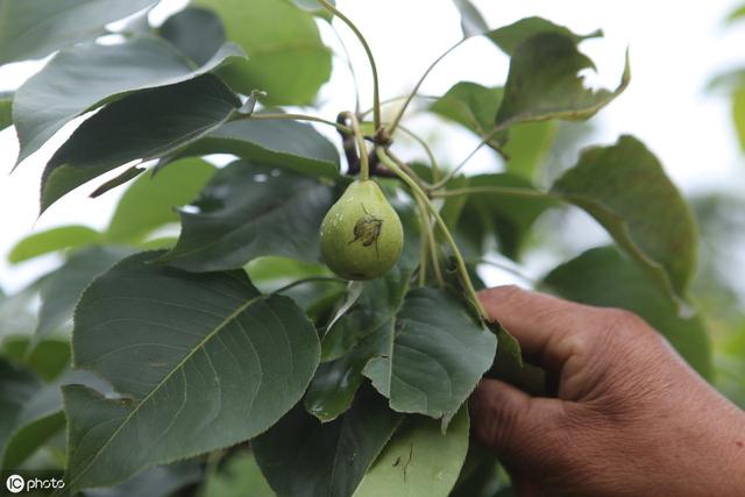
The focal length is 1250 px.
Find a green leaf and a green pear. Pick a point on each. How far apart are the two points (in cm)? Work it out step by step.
Green leaf: pixel (179, 367), depth ~ 38.6 cm
Green pear: pixel (361, 233), depth ~ 38.0 cm
Difference in the image plane ~ 6.9 cm
Depth difference = 38.6 - 38.0 = 0.6 cm
Straight-line distance = sqrt(difference in the image plane**2 + depth difference**2) = sqrt(6.9**2 + 0.6**2) = 6.9 cm
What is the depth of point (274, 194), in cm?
45.5
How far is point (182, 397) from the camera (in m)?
0.378
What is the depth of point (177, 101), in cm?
39.1
